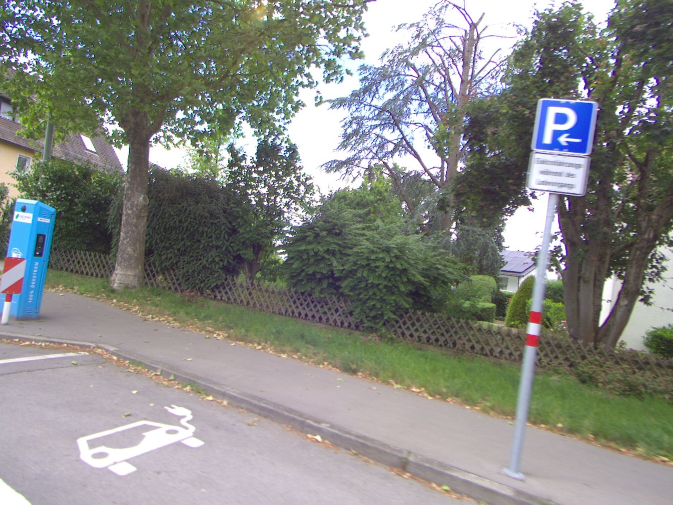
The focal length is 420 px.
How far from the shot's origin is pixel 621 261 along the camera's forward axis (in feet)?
36.1

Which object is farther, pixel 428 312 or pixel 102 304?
pixel 428 312

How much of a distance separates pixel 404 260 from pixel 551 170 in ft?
21.4

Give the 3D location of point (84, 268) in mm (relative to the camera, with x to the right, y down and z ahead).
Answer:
(-7682, 457, 12271)

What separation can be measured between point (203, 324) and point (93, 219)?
7.25 m

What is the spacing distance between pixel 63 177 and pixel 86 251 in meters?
2.25

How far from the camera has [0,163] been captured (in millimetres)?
23302

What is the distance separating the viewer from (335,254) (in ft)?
34.4

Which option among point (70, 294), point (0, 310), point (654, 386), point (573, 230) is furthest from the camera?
point (573, 230)

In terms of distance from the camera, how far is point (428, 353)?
8499mm

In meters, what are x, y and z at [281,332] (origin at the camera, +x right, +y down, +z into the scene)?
(-1.01, 1.40, 7.51)

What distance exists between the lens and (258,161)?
11557mm

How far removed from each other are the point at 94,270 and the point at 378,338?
9.07 metres

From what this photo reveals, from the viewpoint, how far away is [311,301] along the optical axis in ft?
34.5

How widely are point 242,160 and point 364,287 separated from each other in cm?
604

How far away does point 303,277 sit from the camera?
10402 mm

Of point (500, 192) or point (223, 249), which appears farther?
point (223, 249)

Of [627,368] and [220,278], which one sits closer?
[627,368]

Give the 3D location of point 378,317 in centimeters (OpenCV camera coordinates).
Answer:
(100, 148, 993)

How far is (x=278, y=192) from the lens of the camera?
1176 cm

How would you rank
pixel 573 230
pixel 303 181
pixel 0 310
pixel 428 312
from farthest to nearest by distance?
pixel 303 181, pixel 428 312, pixel 573 230, pixel 0 310

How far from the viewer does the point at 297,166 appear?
1206cm

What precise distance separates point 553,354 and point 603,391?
7.19ft
